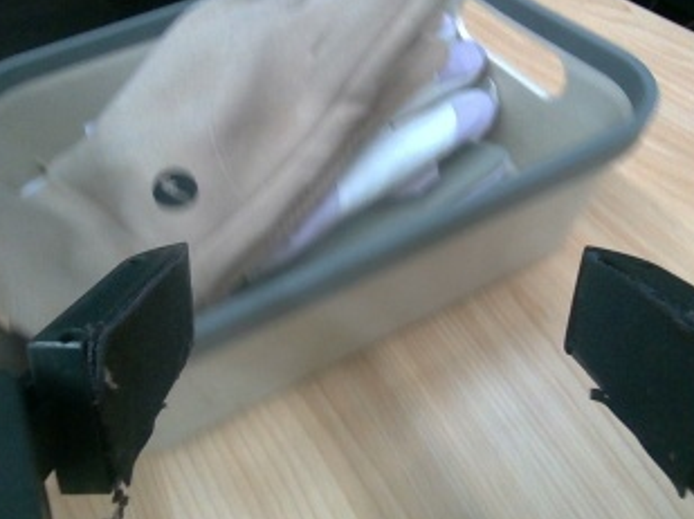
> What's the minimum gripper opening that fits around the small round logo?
17 millimetres
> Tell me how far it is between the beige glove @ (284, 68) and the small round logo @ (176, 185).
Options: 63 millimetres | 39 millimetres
63 millimetres
